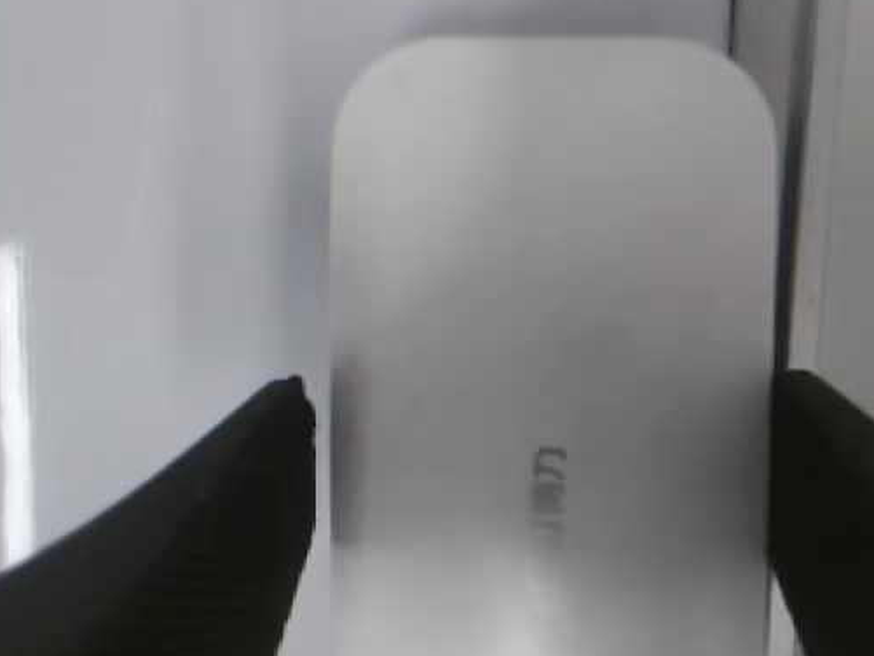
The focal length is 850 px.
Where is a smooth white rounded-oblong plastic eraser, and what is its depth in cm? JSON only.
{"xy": [555, 391], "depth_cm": 11.5}
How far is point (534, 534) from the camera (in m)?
0.116
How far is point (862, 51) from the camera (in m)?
0.148
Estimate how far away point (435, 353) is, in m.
0.115
